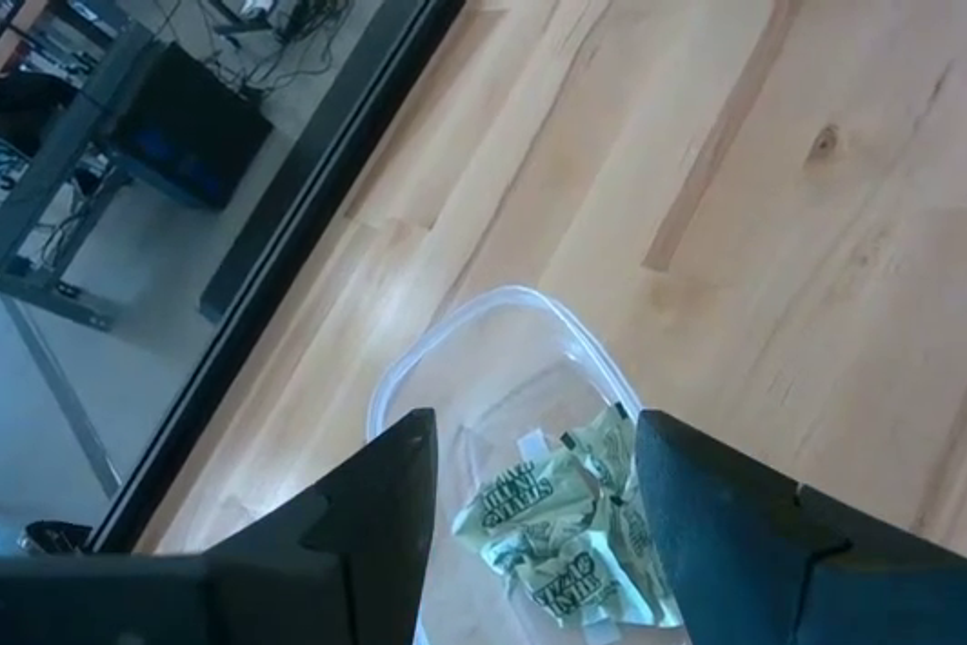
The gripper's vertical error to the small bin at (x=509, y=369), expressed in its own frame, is 4.8 cm down.
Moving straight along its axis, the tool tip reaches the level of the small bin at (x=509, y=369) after 14.0 cm.
